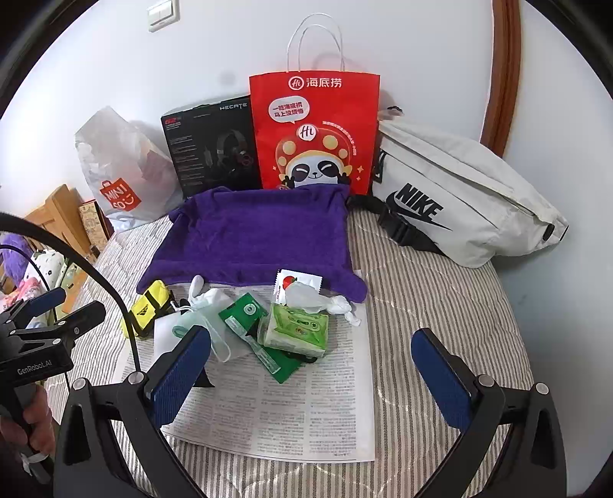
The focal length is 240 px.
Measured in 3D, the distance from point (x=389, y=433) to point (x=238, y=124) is 53.9 cm.
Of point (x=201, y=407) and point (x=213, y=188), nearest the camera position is point (x=201, y=407).
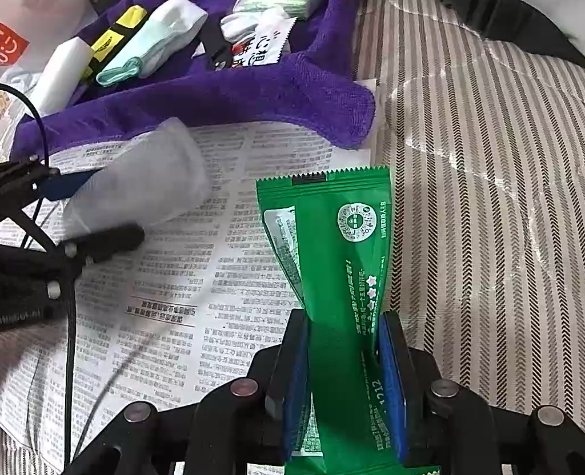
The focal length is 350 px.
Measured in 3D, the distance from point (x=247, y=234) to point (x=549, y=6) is 25.5 cm.
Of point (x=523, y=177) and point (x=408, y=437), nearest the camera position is point (x=408, y=437).
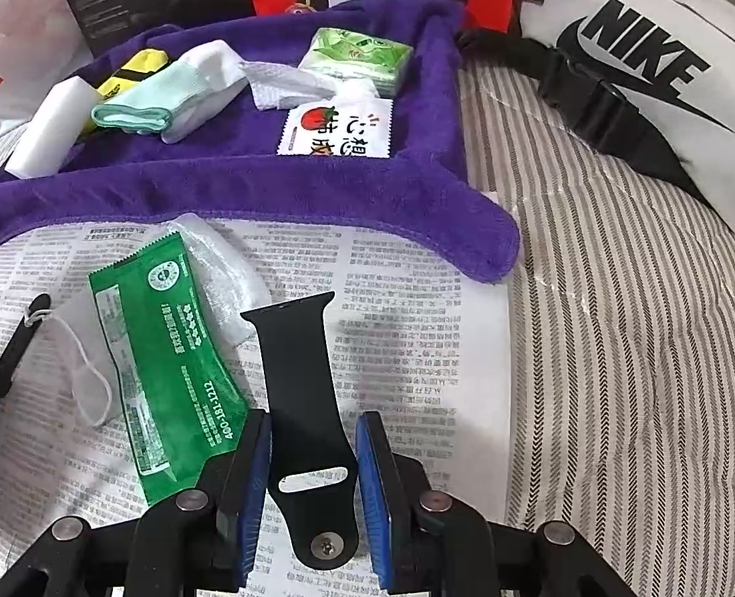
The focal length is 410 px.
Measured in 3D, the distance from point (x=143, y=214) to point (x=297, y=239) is 9.5 cm.
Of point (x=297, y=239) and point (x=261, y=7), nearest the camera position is point (x=297, y=239).
